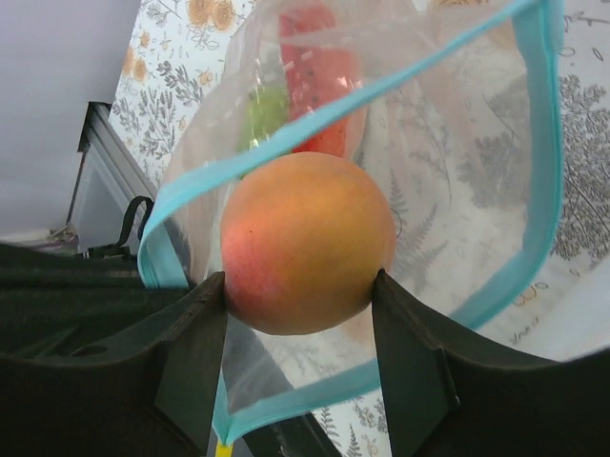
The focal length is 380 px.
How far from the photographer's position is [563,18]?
21.0 centimetres

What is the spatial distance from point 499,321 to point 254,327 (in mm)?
188

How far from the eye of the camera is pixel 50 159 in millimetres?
594

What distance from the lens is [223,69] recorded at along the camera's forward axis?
15.25 inches

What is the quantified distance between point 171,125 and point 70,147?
0.856 feet

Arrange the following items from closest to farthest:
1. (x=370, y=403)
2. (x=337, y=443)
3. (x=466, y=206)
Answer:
(x=466, y=206), (x=370, y=403), (x=337, y=443)

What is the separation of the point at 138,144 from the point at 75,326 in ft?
1.488

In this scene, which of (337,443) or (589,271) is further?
(337,443)

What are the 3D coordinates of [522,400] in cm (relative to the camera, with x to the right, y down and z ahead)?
(2.9, 2.2, 4.9)

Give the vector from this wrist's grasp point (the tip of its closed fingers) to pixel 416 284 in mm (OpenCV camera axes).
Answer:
(86, 20, 133)

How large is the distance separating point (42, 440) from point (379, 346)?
10.2 cm

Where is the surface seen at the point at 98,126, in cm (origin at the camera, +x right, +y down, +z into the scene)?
(-32.3, -16.6, 57.9)

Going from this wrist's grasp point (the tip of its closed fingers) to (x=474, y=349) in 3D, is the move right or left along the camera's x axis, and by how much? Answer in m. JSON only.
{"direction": "right", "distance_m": 0.035}

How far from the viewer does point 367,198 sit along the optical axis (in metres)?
0.132

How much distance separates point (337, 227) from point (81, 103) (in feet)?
1.944

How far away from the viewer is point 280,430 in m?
0.395

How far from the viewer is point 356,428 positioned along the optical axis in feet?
1.091

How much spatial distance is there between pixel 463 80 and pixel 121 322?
245 millimetres

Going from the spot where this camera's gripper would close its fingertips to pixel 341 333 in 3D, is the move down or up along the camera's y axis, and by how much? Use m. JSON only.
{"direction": "down", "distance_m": 0.070}

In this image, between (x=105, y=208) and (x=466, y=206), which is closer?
(x=466, y=206)

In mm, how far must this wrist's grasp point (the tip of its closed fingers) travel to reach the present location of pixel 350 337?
196

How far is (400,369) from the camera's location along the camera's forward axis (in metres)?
0.101

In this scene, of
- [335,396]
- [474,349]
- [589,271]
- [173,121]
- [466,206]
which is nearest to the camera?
[474,349]

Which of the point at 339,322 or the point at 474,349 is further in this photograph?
the point at 339,322

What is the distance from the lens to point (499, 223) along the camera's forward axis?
0.795 feet

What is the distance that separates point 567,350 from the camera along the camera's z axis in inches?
8.92

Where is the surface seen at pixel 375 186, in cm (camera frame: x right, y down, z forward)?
(2.6, -1.8, 14.2)
